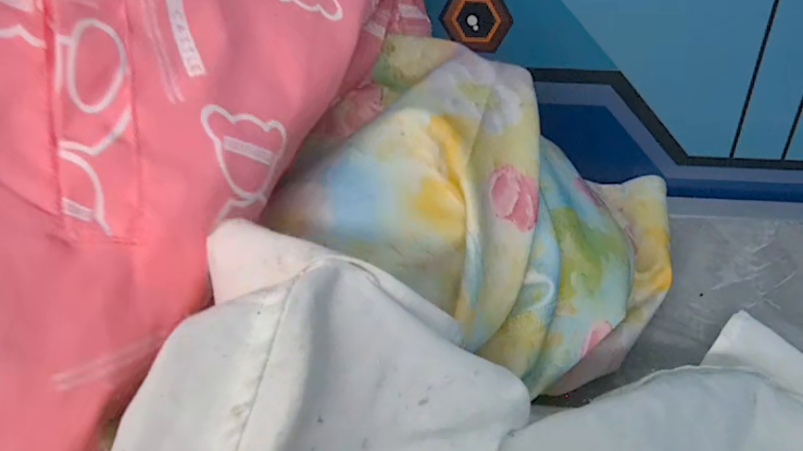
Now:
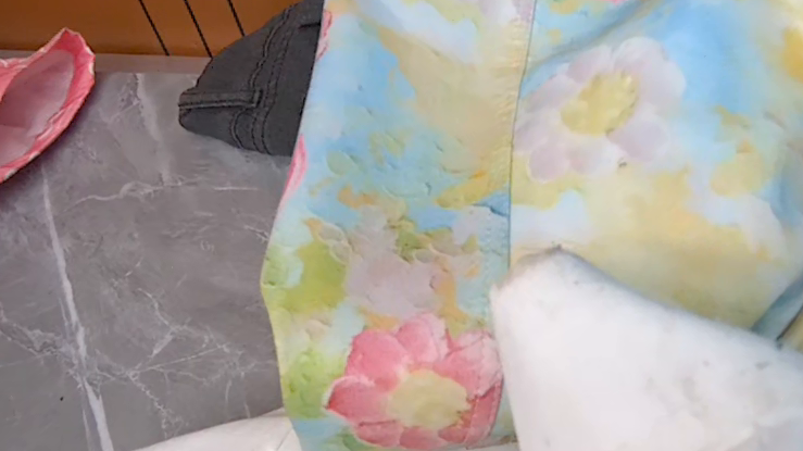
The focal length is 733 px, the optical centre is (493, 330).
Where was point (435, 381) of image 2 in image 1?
out of view
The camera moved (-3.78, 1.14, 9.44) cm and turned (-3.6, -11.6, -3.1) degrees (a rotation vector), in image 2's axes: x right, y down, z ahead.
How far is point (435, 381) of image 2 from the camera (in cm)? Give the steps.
Same point in image 1: out of view, so can't triangulate
Depth by eye ≈ 18.0 cm
